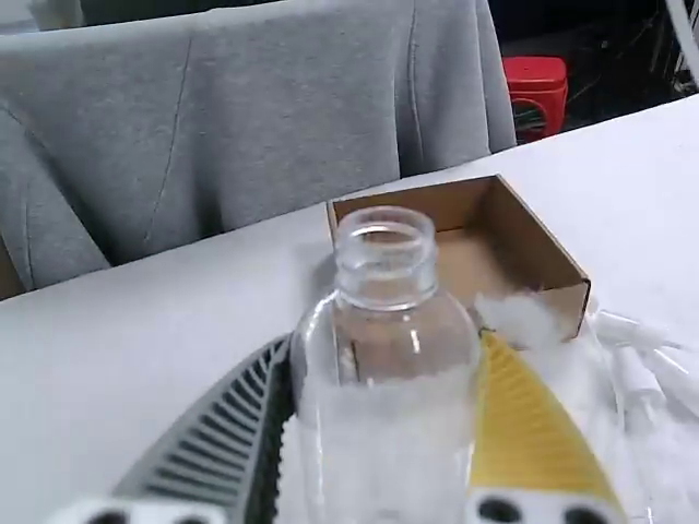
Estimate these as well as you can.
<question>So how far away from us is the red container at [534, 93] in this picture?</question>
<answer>149.8 cm.</answer>
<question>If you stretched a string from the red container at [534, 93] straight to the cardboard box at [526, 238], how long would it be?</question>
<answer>125.7 cm.</answer>
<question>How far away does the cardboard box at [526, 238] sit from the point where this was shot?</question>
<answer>41.6 cm.</answer>
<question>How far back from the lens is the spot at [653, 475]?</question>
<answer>27.2 cm.</answer>
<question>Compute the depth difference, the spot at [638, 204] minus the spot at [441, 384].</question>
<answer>38.3 cm.</answer>
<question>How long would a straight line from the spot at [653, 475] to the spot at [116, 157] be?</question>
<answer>45.5 cm.</answer>
